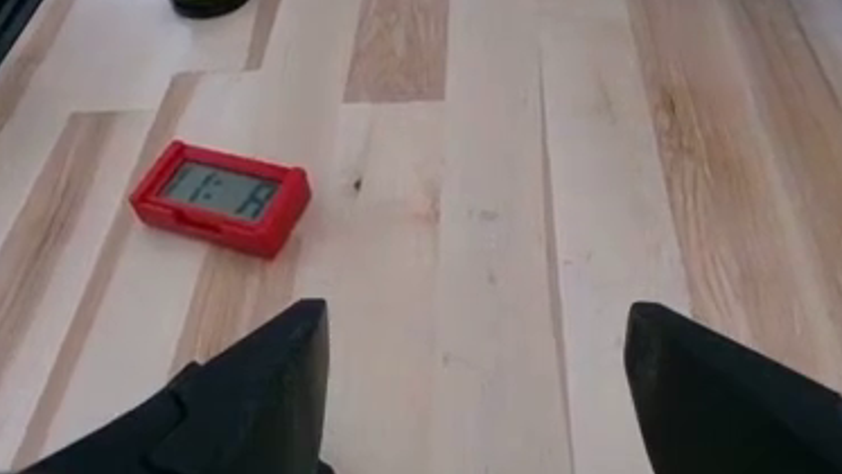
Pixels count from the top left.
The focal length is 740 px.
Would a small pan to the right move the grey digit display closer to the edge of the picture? yes
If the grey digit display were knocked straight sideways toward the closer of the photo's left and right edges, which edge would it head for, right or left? left
